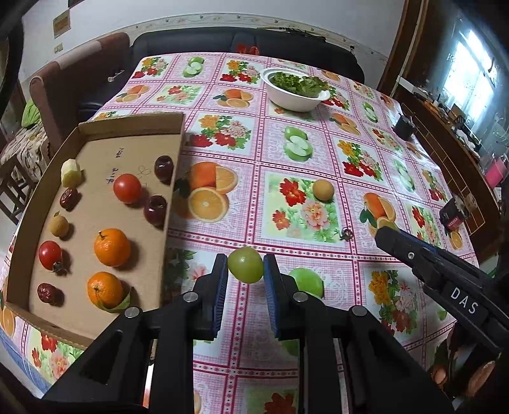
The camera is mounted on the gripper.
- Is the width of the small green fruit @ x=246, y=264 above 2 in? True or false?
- false
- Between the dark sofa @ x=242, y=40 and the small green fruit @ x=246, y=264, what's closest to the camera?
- the small green fruit
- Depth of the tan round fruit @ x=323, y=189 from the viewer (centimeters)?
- ~22.1 cm
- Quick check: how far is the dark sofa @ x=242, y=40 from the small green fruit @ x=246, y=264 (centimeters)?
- ~147.7 cm
